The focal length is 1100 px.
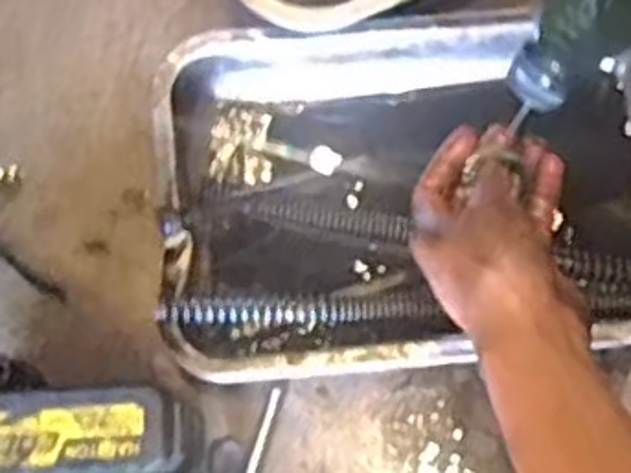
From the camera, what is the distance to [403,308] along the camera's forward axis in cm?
62.5

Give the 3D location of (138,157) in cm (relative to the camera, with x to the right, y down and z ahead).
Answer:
(-11.0, -5.0, 71.3)

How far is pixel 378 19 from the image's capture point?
26.17 inches

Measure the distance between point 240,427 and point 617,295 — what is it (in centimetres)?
23.5

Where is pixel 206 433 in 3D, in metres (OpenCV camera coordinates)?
(-0.062, 0.113, 0.638)

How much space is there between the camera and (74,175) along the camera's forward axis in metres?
0.712

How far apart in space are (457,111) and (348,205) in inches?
3.69

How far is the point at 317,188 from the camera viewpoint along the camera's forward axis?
26.63 inches

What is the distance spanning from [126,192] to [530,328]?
1.076ft

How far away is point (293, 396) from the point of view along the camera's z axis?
25.65 inches

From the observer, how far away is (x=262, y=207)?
2.191 feet

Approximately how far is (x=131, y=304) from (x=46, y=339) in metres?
0.053

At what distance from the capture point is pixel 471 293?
0.481 metres

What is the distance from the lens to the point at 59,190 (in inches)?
27.93

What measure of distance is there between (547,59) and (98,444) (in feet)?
0.983

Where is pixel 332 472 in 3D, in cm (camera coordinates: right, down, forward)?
(1.0, 13.6, 63.4)

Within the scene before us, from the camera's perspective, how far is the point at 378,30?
667 millimetres

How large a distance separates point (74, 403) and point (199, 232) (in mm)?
127
